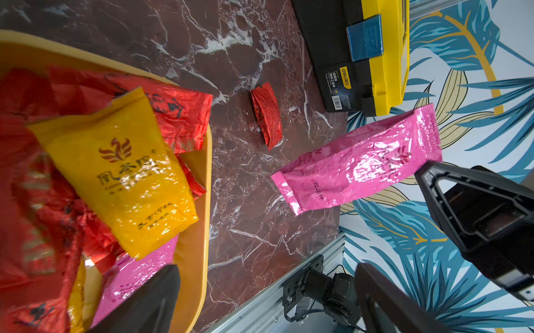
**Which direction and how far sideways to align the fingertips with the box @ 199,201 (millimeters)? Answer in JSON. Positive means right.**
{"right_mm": -70}

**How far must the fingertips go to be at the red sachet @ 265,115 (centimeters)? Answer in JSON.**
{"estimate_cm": 25.5}

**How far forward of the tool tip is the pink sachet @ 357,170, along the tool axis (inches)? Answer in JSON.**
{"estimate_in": 3.1}

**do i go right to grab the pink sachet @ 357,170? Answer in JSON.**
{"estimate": true}

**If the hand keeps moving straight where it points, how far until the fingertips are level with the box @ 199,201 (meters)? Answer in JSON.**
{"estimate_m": 0.099}

